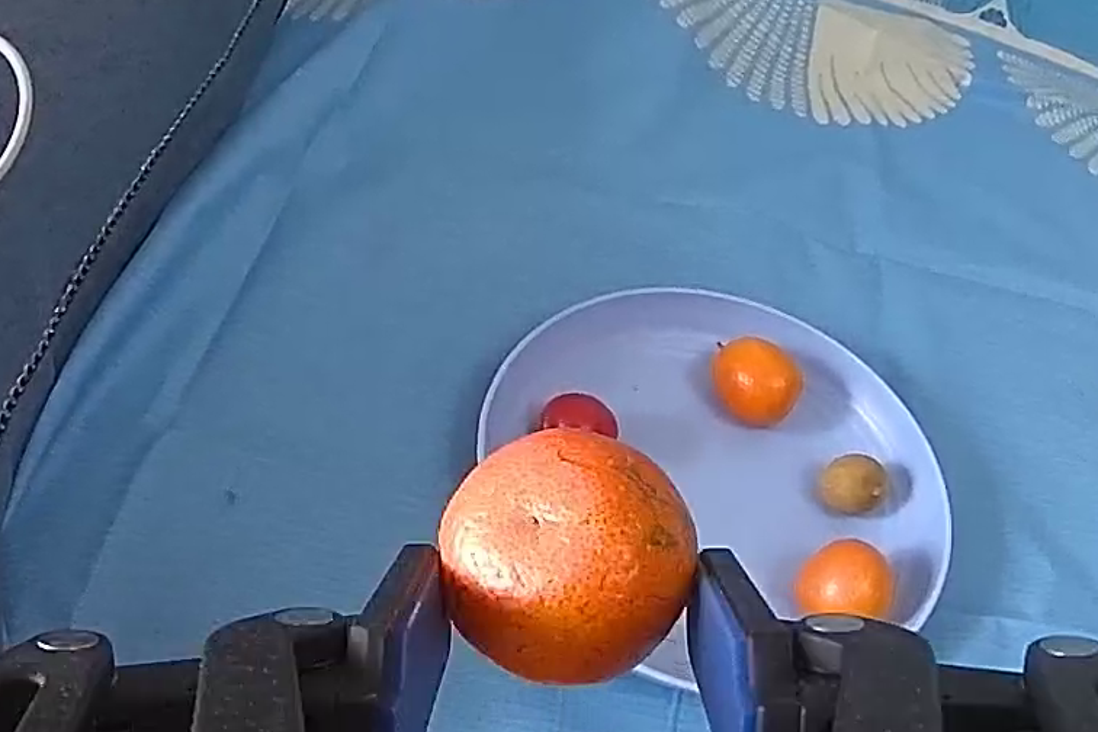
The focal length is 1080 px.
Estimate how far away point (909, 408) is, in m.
0.48
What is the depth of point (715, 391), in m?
0.46
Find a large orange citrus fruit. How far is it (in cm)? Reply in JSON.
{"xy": [568, 543], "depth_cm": 13.0}
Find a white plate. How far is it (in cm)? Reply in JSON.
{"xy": [641, 353], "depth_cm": 46.4}
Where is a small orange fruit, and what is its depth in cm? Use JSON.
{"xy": [753, 372], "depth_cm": 44.5}
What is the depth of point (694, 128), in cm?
58.5
